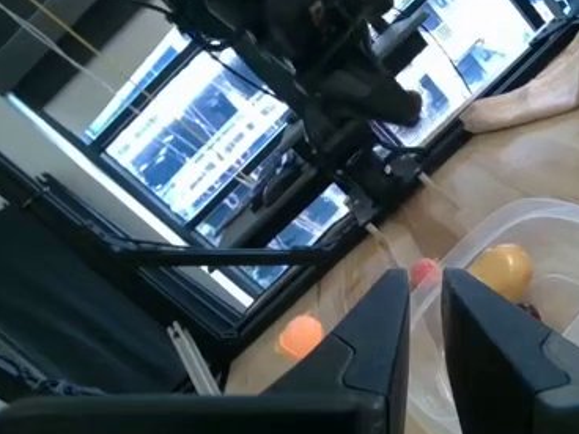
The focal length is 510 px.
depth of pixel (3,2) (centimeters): 312.3
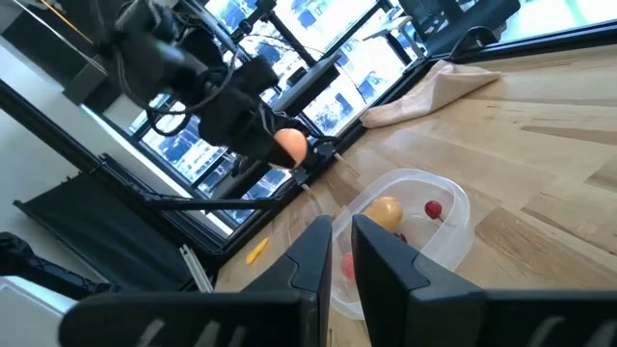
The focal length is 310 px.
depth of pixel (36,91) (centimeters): 270.5
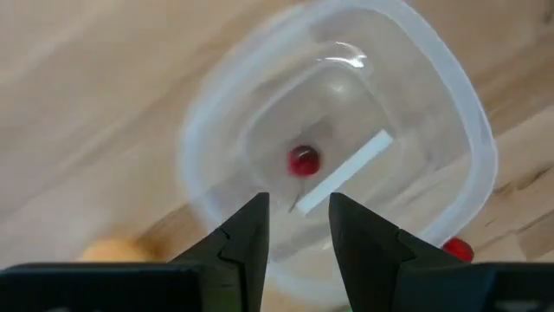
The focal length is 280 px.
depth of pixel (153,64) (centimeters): 19.1
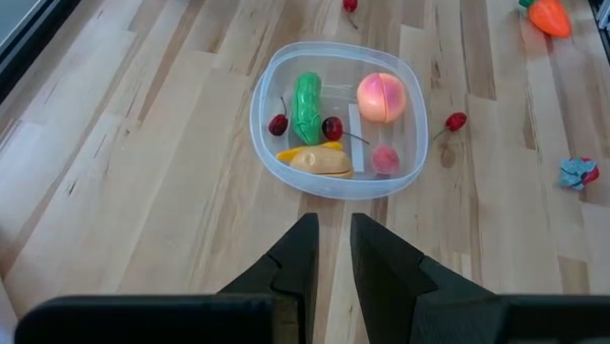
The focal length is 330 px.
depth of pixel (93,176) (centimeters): 31.0
